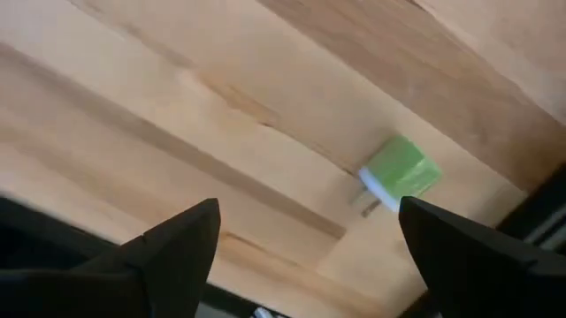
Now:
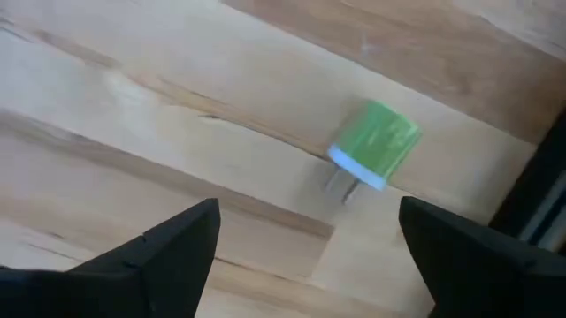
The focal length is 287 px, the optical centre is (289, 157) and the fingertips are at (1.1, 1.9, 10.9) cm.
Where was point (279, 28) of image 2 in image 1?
[339, 59]
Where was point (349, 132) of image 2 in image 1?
[380, 159]
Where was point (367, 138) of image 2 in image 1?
[395, 168]
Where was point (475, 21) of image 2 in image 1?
[507, 84]
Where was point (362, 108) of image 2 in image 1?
[394, 141]
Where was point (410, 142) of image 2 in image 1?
[429, 178]
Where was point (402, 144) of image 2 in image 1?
[423, 179]
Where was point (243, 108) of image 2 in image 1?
[292, 121]
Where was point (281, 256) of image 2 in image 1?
[297, 246]
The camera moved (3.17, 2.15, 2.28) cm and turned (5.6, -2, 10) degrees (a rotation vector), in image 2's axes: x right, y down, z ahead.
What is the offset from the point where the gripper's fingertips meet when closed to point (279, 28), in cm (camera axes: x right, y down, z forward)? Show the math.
Same point in image 1: (339, 59)
Lens distortion: small
With the camera's turn undone = (339, 59) rotated by (-5.6, 2, -10) degrees = (333, 81)
Shift in x = 333 - 279 = 54 px
Pixels from centre = 333 - 289 = 44 px
Depth = (focal length * move right - pixels from centre * move ahead) / shift = (287 * 3.17 - 44 * 2.28) / 54 = (909.79 - 100.32) / 54 = 809.47 / 54 = 15.0 cm
Right of the camera = (x - centre x) * depth / focal length = (279 - 289) * 15.0 / 287 = -0.5 cm
Down from the camera = (y - centre y) * depth / focal length = (28 - 157) * 15.0 / 287 = -6.7 cm
Offset = (right, down, depth) - fingertips = (-0.5, -6.7, 15.0) - (1.1, 1.9, 10.9) = (-1.6, -8.6, 4.1) cm
Is that point where the fingertips would close? no
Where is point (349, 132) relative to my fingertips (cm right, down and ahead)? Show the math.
Same point in image 1: (380, 159)
Lens distortion: small
With the camera's turn undone = (380, 159) rotated by (-5.6, 2, -10) degrees = (393, 170)
Shift in x = 393 - 349 = 44 px
Pixels from centre = 393 - 289 = 104 px
Depth = (focal length * move right - pixels from centre * move ahead) / shift = (287 * 3.17 - 104 * 2.28) / 44 = (909.79 - 237.12) / 44 = 672.67 / 44 = 15.3 cm
Right of the camera = (x - centre x) * depth / focal length = (349 - 289) * 15.3 / 287 = 3.2 cm
Down from the camera = (y - centre y) * depth / focal length = (132 - 157) * 15.3 / 287 = -1.3 cm
Offset = (right, down, depth) - fingertips = (3.2, -1.3, 15.3) - (1.1, 1.9, 10.9) = (2.1, -3.2, 4.4) cm
Is that point where the fingertips would close? no
